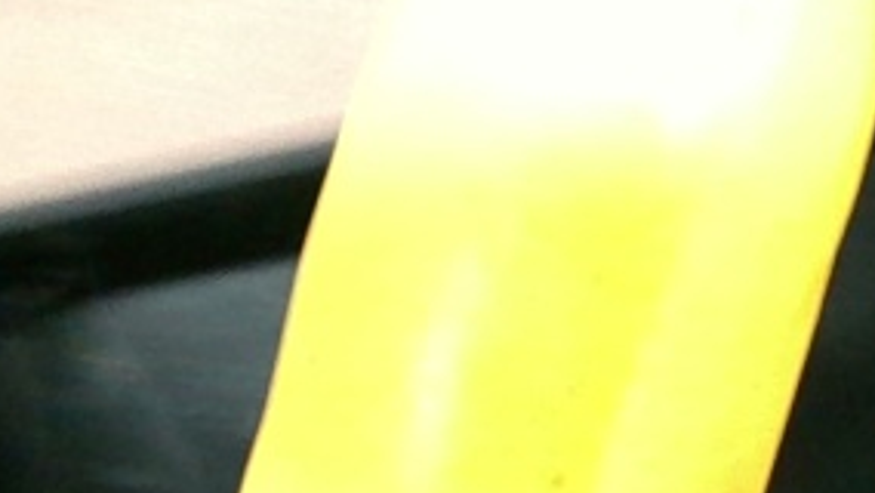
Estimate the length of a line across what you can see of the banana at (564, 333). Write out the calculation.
True span: about 3.5 cm
Edges: (300, 276), (794, 384)
Span in the image = sqrt((794 - 300)^2 + (384 - 276)^2) = 506 px
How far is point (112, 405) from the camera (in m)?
0.30
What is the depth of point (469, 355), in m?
0.07
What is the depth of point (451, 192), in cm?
7.6
